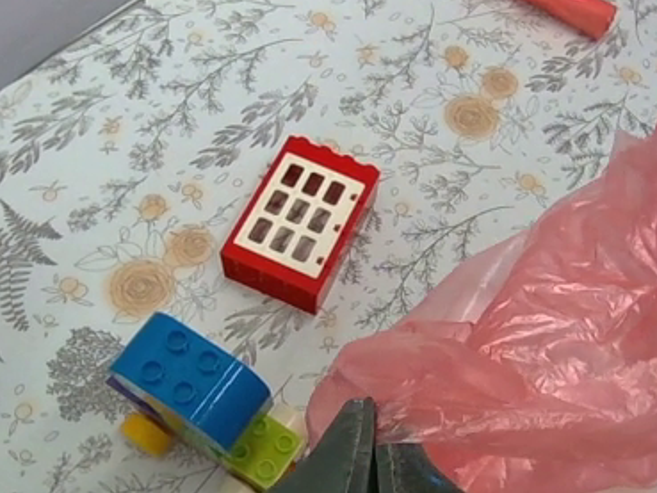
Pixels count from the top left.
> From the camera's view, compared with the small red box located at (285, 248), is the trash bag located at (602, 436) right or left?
right
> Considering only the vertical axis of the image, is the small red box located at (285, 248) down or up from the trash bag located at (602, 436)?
up
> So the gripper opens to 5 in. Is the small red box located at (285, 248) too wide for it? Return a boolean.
false
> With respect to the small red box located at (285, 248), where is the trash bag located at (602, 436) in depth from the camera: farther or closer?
closer
